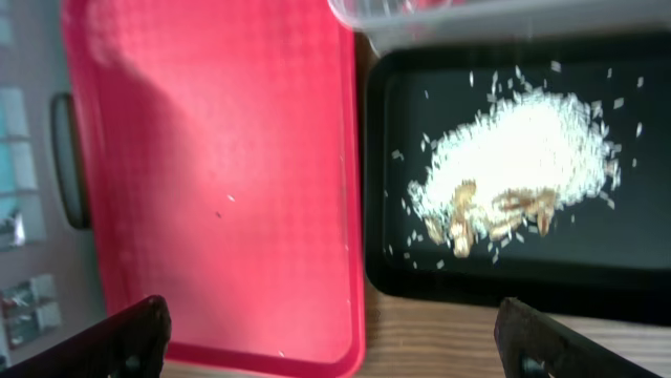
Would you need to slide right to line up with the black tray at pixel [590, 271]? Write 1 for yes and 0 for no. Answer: 1
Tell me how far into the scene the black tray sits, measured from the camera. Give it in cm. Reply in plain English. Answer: The depth at the black tray is 26.1 centimeters.
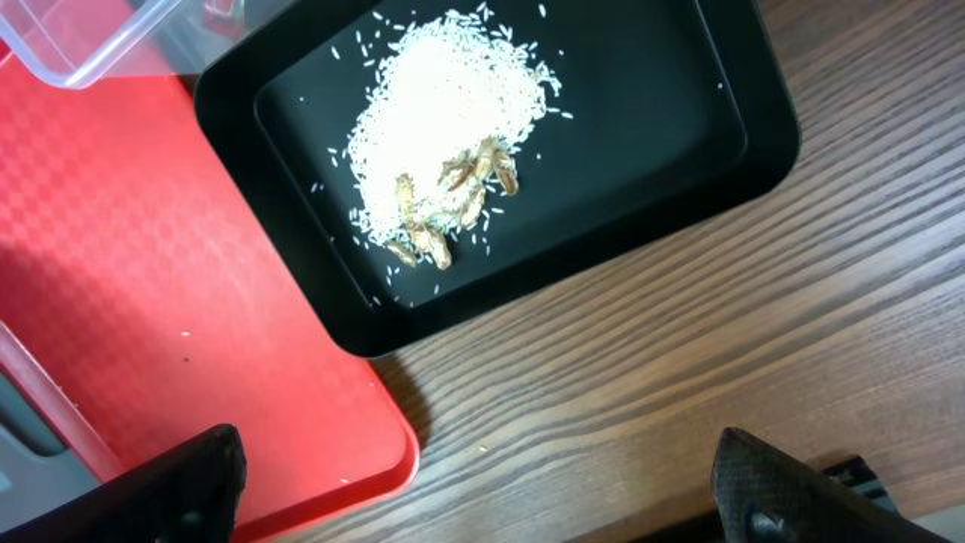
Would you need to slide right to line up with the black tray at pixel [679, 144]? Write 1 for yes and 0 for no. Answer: 1
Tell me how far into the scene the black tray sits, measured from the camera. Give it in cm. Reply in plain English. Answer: The depth at the black tray is 26.5 centimeters.
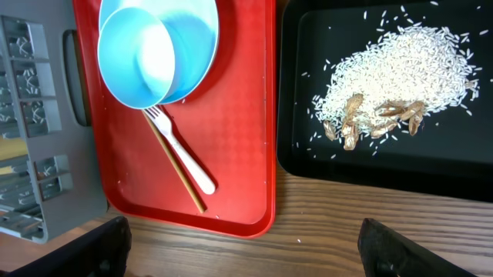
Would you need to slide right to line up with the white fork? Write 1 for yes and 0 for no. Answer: 0
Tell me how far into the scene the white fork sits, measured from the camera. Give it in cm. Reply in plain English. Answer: The depth at the white fork is 36.0 centimeters.
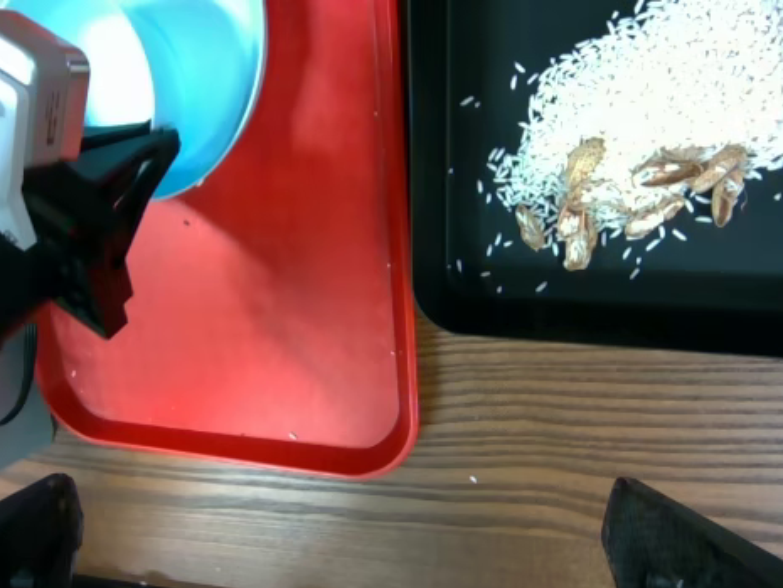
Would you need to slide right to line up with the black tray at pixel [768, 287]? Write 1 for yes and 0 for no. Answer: 1
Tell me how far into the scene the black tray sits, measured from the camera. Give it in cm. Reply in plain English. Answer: The depth at the black tray is 24.9 centimeters.
